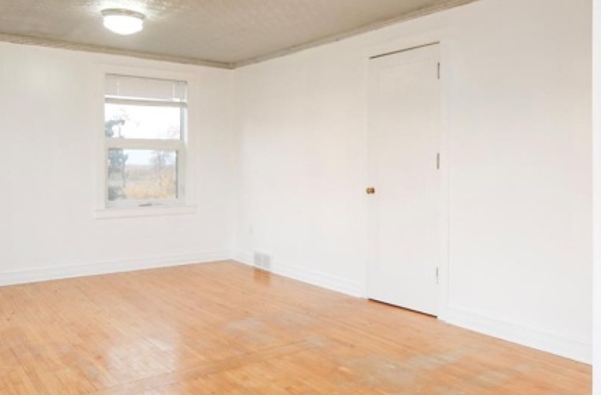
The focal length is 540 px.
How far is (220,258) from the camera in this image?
6.78 m

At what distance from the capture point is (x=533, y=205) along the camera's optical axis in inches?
133

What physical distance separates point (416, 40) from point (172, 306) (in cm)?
298

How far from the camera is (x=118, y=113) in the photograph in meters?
6.11

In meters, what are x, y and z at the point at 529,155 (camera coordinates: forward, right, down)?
(3.39, 1.51, -0.28)

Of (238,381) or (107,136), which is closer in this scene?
(238,381)

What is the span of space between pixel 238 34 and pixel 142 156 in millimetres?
2001

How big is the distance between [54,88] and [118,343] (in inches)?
122

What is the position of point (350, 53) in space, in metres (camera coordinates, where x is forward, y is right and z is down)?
(4.94, 0.49, -1.36)

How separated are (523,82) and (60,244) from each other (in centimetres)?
476

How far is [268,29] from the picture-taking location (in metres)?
4.87

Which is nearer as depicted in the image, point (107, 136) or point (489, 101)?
point (489, 101)

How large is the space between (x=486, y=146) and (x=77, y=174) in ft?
13.9

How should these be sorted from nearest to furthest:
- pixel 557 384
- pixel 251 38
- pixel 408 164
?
pixel 557 384 < pixel 408 164 < pixel 251 38

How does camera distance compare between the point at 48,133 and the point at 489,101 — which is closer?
the point at 489,101

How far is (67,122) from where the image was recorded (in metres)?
5.77

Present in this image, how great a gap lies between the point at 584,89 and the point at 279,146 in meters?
3.49

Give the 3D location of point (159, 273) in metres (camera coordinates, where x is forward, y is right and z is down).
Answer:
(5.99, -1.47, 0.80)

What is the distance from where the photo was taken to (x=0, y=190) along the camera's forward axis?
550 cm

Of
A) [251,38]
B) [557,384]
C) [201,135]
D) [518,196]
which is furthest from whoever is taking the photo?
[201,135]

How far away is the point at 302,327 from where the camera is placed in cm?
403

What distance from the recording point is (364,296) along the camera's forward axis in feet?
15.9

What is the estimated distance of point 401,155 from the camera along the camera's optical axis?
175 inches
